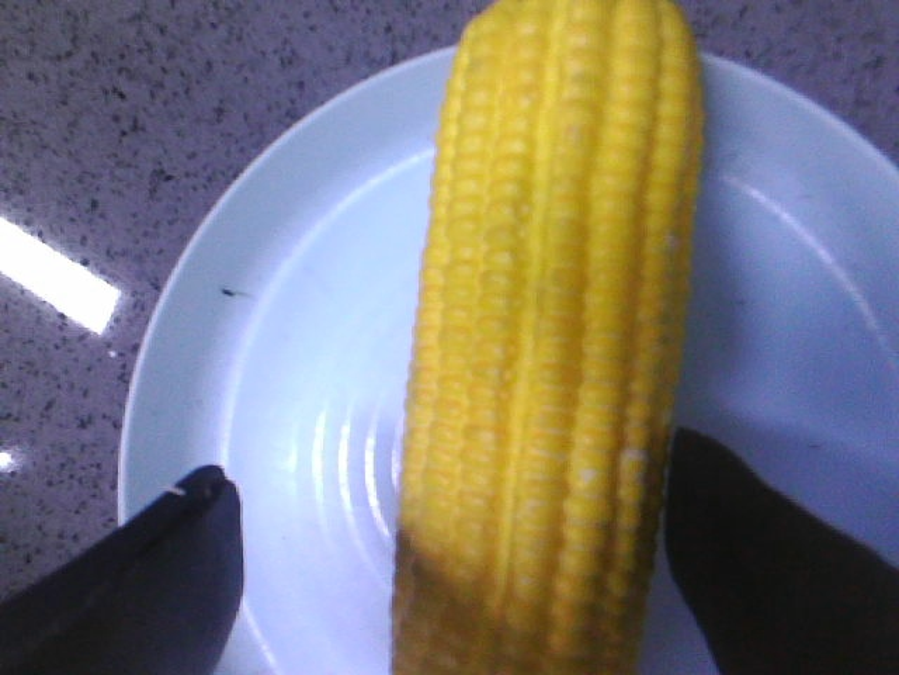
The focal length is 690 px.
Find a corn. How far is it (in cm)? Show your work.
Location: (556, 263)
Edge pixels: (417, 324), (679, 353)
Size in pixels = √((679 - 417)² + (353 - 324)²) = 264 px
True size ≈ 4.6 cm
Depth = focal length · true size / size in pixels = 690 · 4.6 / 264 = 12.0 cm
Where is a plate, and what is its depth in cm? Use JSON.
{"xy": [270, 376], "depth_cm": 17.7}
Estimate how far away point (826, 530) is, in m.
0.09
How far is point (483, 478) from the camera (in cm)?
11.1
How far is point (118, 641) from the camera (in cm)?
7.9
